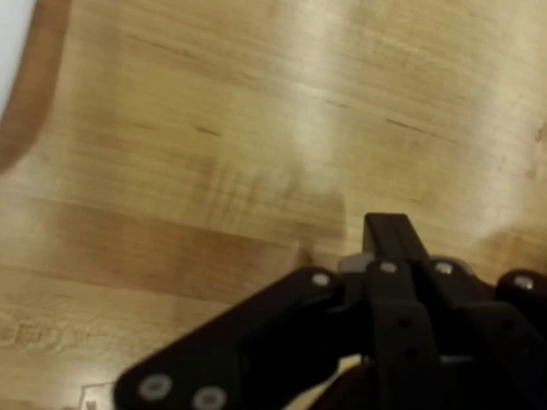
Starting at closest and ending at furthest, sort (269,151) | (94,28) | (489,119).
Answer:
(94,28)
(269,151)
(489,119)

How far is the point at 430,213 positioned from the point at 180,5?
0.131 meters

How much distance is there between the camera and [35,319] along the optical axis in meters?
0.169

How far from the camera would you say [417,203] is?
0.203 meters

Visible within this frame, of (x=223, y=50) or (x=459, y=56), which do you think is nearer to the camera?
(x=223, y=50)

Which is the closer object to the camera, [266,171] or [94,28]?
[94,28]

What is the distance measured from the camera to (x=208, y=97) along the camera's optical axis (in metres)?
0.173

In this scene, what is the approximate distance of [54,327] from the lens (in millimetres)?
171

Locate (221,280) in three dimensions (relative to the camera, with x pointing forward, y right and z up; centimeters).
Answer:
(18.5, -2.0, -2.9)

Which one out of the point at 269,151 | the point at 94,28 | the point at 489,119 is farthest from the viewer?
the point at 489,119

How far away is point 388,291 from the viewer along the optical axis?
0.113 metres

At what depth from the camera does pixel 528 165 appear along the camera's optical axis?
21.6 cm

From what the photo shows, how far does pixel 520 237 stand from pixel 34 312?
207 millimetres

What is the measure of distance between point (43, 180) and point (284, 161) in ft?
0.274

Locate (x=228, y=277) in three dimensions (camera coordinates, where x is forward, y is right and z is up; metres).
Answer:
(0.185, -0.017, -0.028)

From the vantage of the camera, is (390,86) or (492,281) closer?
(390,86)

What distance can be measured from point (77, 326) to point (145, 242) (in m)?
0.037

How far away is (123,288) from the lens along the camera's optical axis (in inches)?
6.91

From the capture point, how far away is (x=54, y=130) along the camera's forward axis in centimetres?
16.2

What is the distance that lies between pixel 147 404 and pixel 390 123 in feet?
0.486

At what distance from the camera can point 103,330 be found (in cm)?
17.6

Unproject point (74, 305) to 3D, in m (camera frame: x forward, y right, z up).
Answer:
(0.172, -0.069, -0.035)

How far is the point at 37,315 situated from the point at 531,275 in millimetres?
156
